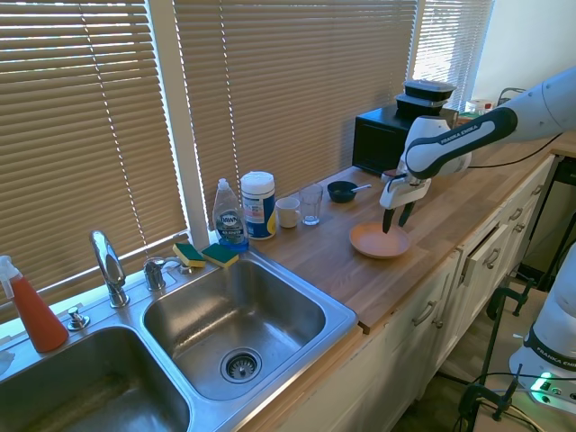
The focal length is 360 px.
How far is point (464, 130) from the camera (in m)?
0.77
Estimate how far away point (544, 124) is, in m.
0.69
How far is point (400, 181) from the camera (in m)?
1.00
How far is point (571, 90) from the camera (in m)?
0.64
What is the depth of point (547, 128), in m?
0.69
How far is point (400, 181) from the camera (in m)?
1.00
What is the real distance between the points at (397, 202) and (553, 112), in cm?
42.4
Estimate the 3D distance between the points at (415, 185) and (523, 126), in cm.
33.8
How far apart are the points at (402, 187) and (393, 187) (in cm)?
3.6
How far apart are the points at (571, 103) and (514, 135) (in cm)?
10.2
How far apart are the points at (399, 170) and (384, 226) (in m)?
0.17
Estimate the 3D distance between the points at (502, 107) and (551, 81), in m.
0.09
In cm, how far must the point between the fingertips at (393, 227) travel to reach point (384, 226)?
5.3
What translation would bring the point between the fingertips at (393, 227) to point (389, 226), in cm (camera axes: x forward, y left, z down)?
-4.6, 2.7, -0.4
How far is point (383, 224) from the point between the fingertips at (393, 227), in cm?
5.5
